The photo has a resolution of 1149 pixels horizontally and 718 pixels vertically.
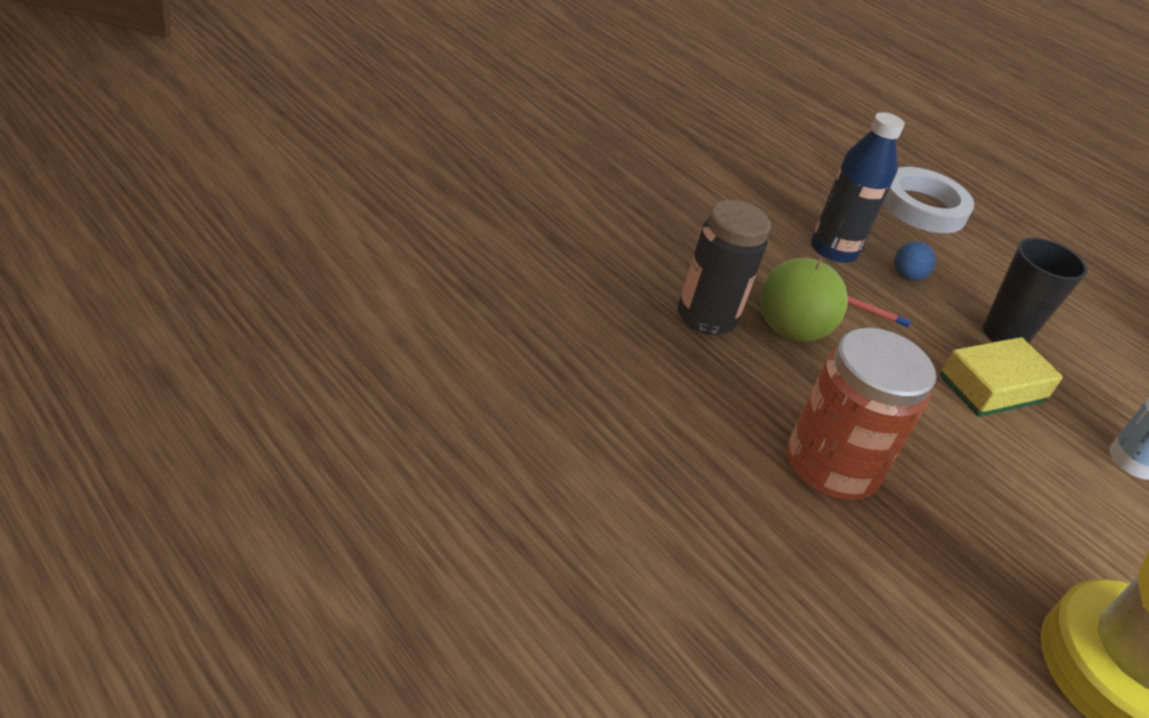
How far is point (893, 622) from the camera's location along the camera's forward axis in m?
0.718

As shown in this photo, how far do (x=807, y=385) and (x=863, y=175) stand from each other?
248 mm

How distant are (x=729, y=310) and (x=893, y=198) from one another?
1.240 feet

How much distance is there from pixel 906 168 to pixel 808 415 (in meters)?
0.560

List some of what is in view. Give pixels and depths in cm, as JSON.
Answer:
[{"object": "jar", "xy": [861, 413], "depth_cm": 73.6}, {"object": "bottle", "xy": [858, 192], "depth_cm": 101.3}]

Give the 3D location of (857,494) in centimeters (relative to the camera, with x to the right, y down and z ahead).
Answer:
(23.1, 11.0, 79.2)

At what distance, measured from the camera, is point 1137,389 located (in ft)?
3.249

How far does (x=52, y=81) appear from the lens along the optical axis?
3.483ft

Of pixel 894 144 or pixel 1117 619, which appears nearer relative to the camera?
pixel 1117 619

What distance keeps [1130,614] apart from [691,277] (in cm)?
44.2

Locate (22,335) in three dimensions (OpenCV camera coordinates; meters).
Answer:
(-0.441, -0.019, 0.777)

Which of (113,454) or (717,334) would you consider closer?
(113,454)

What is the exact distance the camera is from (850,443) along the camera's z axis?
756mm

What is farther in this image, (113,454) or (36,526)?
(113,454)

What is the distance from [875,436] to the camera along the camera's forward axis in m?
0.746

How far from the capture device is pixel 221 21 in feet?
4.046

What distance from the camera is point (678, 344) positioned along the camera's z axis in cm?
91.5

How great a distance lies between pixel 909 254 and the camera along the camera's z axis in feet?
3.416
